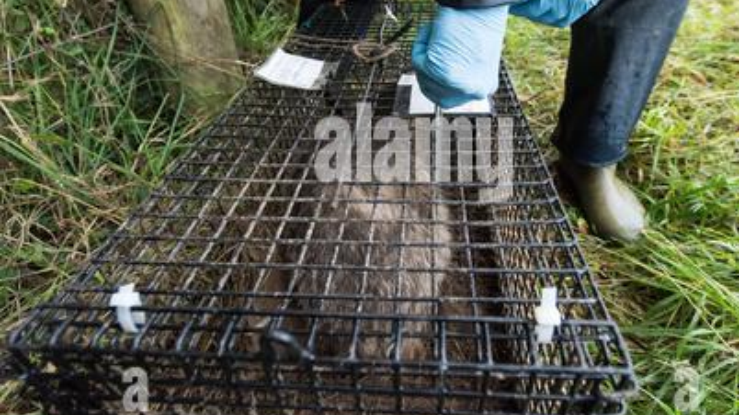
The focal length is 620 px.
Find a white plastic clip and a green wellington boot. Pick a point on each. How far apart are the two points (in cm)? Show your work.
White plastic clip: pixel (548, 316), depth ~ 41.8 cm
Green wellington boot: pixel (605, 201), depth ~ 81.7 cm
Gap in the image plane ~ 17.2 cm
Depth gap = 81.7 - 41.8 = 39.9 cm
Straight-line distance = sqrt(gap in the image plane**2 + depth gap**2) = sqrt(17.2**2 + 39.9**2) = 43.4 cm
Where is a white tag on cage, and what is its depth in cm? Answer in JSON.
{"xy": [431, 109], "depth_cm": 71.6}
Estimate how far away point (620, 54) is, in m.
0.772
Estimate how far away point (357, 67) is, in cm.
82.0
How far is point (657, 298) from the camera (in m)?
0.730
